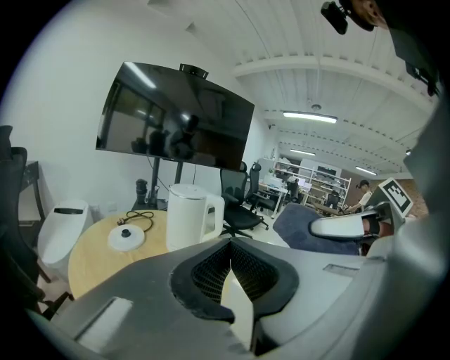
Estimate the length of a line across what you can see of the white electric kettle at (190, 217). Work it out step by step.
Actual span ≈ 17.7 cm
Endpoints: (167, 216), (222, 219)
Span in the image = √((222 − 167)² + (219 − 216)²) = 55 px
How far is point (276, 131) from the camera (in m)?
3.622
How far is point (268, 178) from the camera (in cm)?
269.6
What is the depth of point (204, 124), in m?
0.772
